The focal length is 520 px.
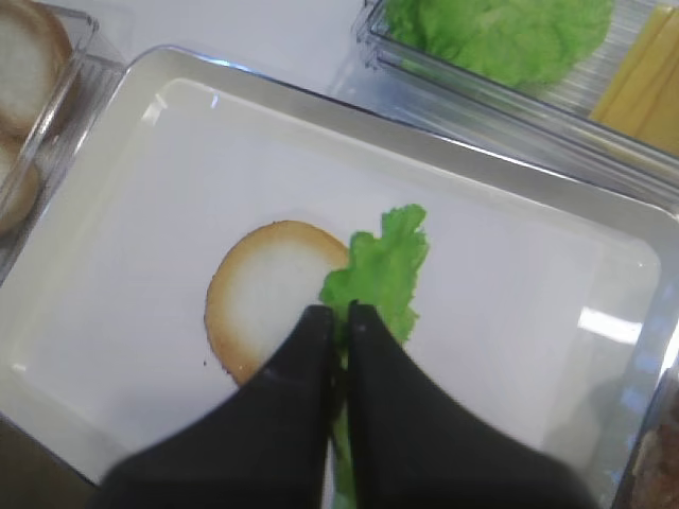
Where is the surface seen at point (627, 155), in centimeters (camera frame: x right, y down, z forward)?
(13.1, -3.8, 24.0)

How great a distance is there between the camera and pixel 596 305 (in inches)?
10.67

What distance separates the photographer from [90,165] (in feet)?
1.171

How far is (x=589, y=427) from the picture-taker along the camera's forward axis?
25.7cm

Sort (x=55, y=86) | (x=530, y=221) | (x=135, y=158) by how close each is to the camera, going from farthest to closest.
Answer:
(x=135, y=158)
(x=55, y=86)
(x=530, y=221)

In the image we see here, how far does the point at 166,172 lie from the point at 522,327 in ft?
0.825

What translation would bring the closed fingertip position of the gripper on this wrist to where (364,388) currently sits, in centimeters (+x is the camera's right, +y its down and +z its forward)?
(0.4, -0.9, -3.7)

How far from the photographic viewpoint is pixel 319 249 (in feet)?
0.971

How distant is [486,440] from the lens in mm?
64

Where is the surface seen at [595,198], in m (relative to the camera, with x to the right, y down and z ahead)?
(0.131, -0.021, 0.270)

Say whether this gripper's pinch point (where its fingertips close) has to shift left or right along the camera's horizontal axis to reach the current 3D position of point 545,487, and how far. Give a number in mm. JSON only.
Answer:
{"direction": "right", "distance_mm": 20}

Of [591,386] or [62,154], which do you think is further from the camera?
[62,154]

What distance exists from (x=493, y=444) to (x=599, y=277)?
0.243m

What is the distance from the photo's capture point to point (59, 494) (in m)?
0.303

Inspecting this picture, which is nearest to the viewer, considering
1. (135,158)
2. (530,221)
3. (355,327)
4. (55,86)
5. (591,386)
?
(355,327)

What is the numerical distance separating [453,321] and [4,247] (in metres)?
0.319

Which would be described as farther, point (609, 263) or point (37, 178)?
point (37, 178)

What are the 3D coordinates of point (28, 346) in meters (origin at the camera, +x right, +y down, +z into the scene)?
(-0.209, 0.072, 0.347)

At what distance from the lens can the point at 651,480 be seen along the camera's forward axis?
0.613 ft

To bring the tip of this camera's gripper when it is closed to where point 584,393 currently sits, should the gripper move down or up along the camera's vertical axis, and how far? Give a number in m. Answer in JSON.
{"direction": "down", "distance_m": 0.045}

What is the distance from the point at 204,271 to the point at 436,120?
0.569ft

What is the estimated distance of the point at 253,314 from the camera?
0.972 feet

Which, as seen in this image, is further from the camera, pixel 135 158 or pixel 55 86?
pixel 135 158

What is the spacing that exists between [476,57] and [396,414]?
0.248 metres

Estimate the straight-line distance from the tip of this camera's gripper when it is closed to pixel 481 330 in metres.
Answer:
0.179

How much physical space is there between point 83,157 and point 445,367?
27.1cm

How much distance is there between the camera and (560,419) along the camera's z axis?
26.1 centimetres
